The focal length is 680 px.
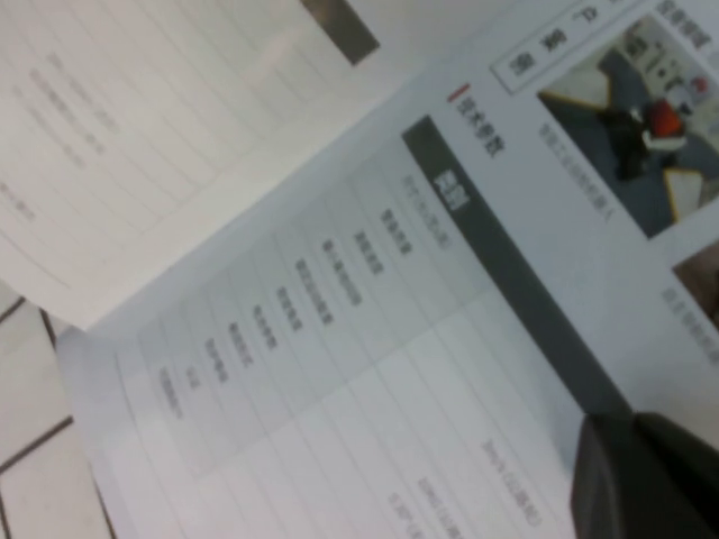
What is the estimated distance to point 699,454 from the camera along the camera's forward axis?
100 millimetres

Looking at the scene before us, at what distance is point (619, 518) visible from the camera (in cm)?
8.7

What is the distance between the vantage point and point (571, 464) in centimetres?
13.3

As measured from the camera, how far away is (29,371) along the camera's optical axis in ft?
0.72

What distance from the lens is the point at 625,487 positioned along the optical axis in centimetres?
9.1

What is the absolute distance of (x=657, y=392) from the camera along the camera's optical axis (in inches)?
5.15

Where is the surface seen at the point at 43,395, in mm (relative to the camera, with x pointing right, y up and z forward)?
(-98, -35, 214)

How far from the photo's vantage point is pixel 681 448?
0.10m

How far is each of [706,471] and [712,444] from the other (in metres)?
0.04

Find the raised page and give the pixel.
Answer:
(136, 112)

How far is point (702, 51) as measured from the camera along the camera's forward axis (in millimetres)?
140

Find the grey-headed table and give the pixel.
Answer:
(371, 338)

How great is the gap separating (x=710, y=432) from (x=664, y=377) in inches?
0.49

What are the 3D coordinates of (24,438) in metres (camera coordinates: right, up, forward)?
(-0.104, -0.048, 0.214)

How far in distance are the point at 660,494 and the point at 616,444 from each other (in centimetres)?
1.4

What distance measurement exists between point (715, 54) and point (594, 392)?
7.3cm
